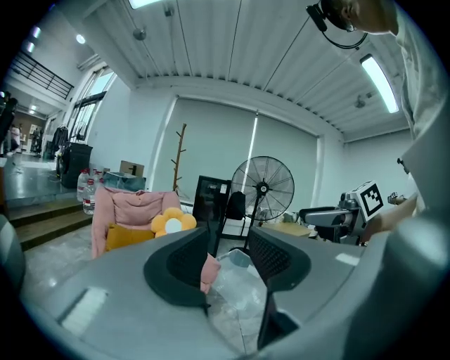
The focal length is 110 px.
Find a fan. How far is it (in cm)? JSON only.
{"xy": [264, 179], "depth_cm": 121.7}
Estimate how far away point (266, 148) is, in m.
1.96
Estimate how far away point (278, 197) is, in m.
1.19
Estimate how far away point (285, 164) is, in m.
1.99
